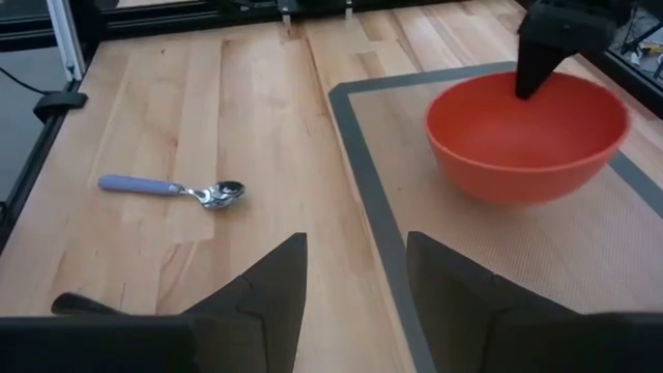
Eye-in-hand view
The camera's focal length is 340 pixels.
Input: Compared with the spot now at the image centre, does the red bowl at column 521, row 149 slip out of the picture later or earlier when the camera turns right?
Output: Later.
Input: If the robot shifts sideways to the camera's right, does it go toward or away from the blue handle at column 118, row 182?
Output: Away from.
